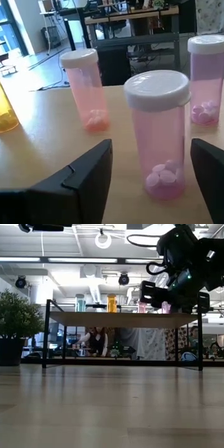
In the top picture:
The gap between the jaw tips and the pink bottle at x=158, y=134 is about 2.7 centimeters.
